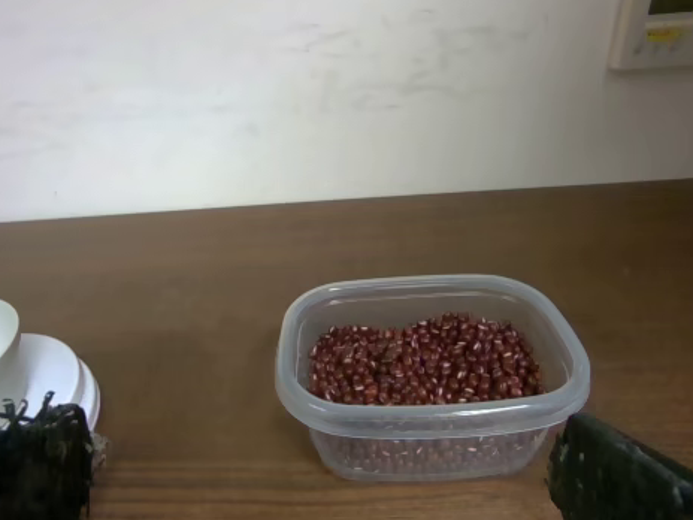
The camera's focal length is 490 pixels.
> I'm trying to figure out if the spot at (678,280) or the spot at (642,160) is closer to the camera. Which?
spot at (678,280)
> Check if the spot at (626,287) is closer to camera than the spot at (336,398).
no
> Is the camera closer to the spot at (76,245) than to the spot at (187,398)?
no
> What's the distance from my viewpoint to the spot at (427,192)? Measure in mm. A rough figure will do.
629
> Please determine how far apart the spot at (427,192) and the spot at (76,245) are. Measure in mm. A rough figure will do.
430
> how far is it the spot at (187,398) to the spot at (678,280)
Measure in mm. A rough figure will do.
426
